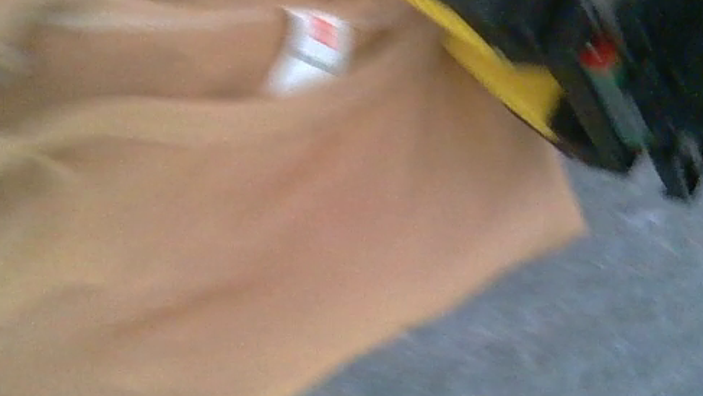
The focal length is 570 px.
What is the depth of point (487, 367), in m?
0.254
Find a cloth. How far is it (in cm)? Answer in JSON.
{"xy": [162, 234], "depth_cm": 18.7}
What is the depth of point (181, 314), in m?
0.196
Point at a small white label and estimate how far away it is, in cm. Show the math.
Location: (319, 42)
Edges: (283, 49), (346, 65)
Size in the image = √((346 - 283)² + (65 - 49)²) = 65 px
Physical size ≈ 2.4 cm
Depth = focal length · physical size / size in the image = 570 · 2.4 / 65 = 21.0 cm
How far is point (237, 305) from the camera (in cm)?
20.6
